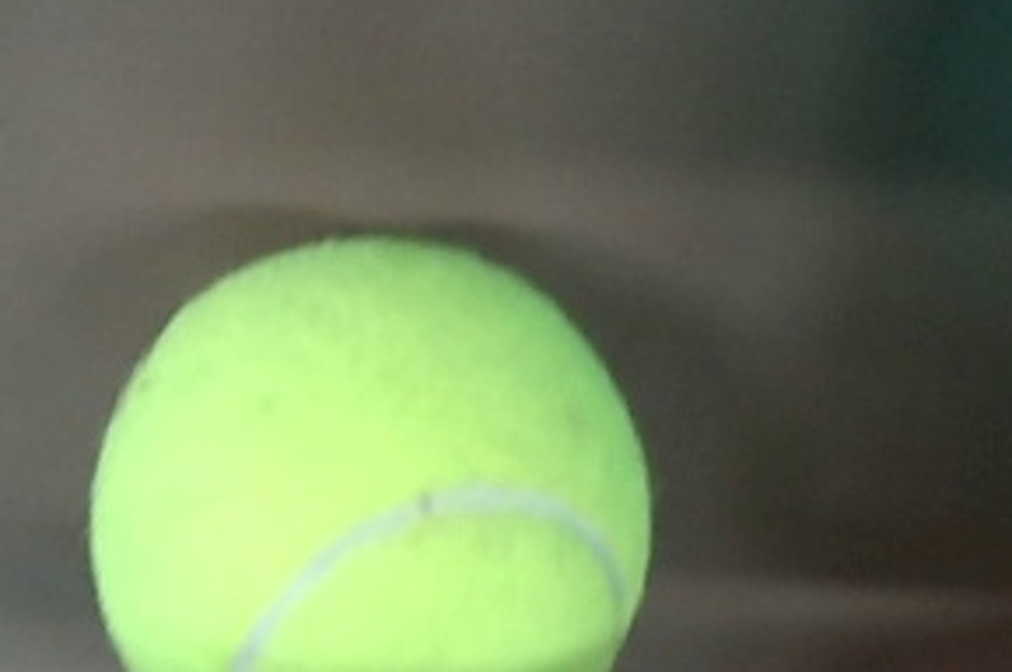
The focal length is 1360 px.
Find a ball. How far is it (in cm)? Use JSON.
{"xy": [369, 516], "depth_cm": 14.2}
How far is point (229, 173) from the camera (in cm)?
18.0
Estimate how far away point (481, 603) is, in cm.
14.4
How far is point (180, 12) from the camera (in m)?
0.17
